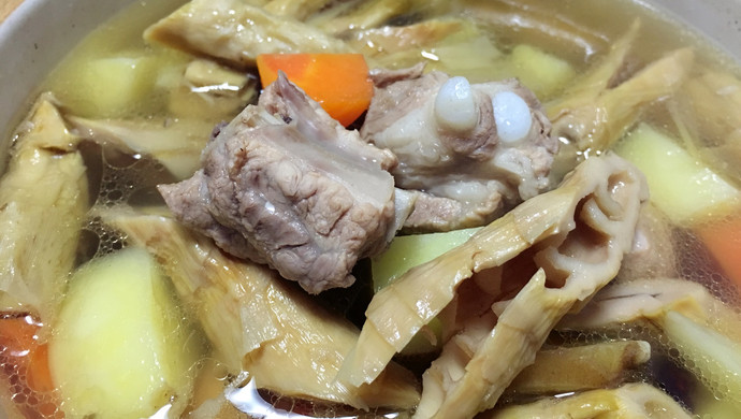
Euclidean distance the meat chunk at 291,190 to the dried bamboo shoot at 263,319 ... 1 in
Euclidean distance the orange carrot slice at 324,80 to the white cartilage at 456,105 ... 2 in
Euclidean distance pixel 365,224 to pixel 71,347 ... 3 in
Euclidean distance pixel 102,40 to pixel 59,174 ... 2 in
